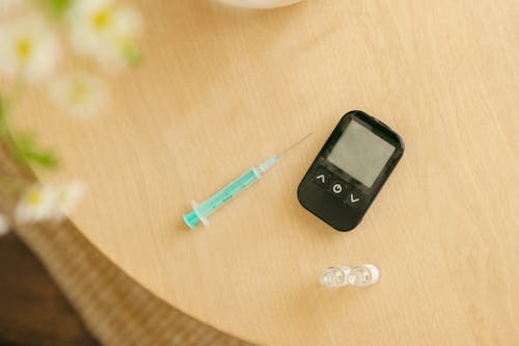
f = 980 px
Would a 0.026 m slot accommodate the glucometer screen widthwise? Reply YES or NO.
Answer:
NO.
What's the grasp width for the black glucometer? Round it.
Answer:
Roughly 0.05 m.
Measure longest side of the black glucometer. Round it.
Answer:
Roughly 0.08 m.
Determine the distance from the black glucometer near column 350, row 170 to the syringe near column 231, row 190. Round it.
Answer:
Roughly 0.08 m.
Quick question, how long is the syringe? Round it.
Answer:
Roughly 0.11 m.
